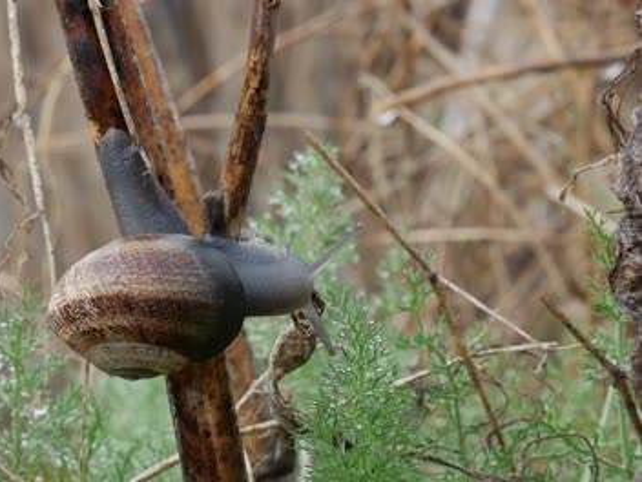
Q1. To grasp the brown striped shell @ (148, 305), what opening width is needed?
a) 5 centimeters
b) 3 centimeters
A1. b)

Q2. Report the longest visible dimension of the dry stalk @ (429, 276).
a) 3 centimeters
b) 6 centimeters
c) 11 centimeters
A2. b)

